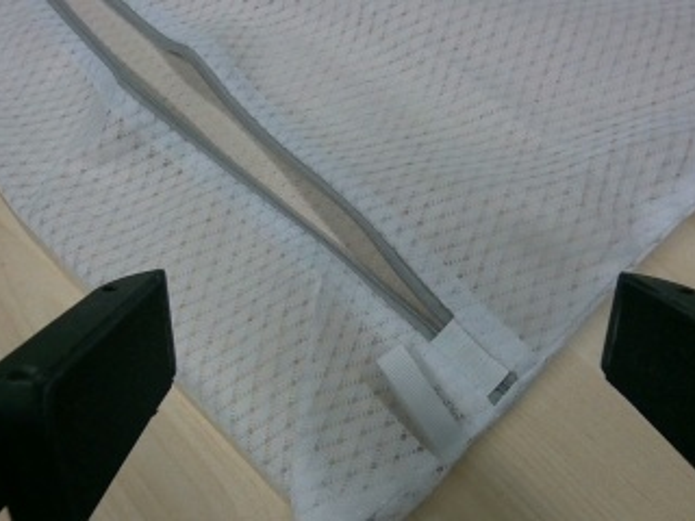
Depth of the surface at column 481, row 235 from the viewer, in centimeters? about 17.3 cm
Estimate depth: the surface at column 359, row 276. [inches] about 6.7 in
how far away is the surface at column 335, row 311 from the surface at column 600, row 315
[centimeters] about 9.2 cm
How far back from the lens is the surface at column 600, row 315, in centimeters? about 16.3 cm
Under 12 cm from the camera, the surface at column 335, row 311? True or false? false
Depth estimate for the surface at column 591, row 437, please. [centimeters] about 15.1 cm
